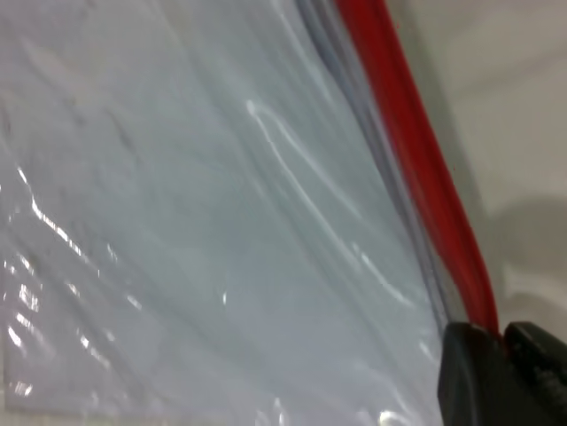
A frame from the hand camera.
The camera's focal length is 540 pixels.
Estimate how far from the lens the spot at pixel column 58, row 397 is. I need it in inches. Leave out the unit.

9.8

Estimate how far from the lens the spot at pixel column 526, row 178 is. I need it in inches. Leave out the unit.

7.1

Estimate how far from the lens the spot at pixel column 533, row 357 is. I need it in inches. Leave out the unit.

4.2

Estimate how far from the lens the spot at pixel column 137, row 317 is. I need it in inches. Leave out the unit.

9.3

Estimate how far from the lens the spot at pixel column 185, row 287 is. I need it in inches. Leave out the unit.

8.9

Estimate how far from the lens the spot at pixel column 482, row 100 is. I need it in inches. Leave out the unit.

7.3

